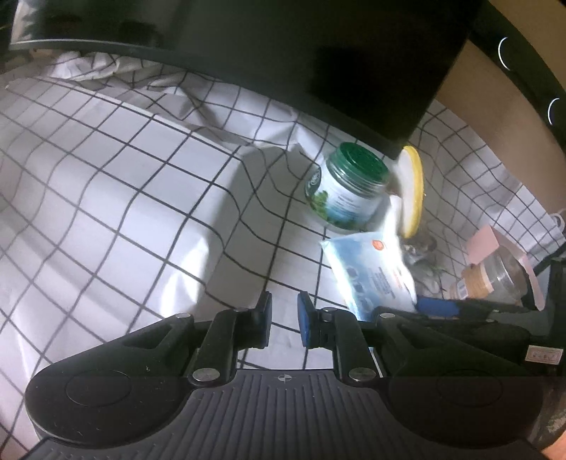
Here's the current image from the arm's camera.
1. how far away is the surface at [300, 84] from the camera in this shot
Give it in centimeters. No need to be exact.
25
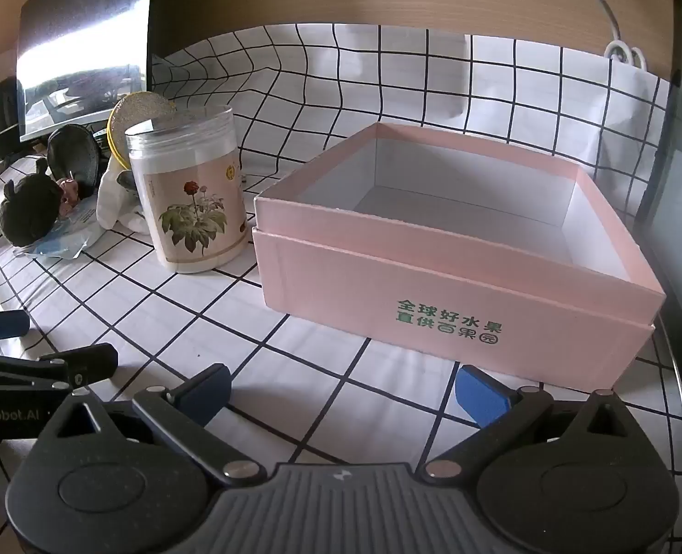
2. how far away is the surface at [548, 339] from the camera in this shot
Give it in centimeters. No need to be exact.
13
